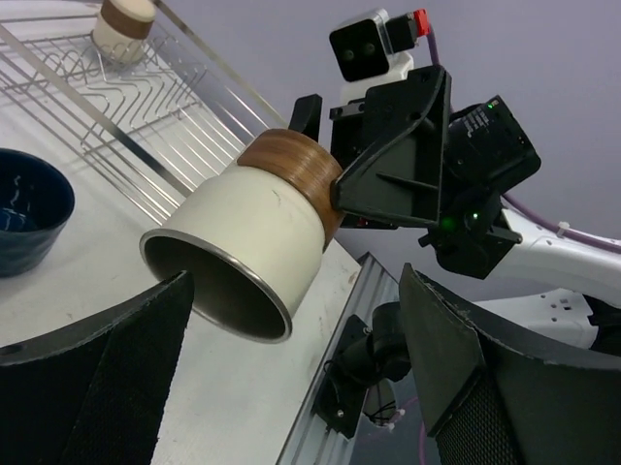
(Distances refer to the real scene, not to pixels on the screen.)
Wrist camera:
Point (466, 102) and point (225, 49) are 45.1 cm apart.
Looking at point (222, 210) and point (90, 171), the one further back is point (90, 171).
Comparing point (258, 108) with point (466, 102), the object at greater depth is point (258, 108).
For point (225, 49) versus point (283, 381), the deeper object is point (225, 49).
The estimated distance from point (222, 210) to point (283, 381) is 39.5 cm.
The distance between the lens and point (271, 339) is 17.6 cm.
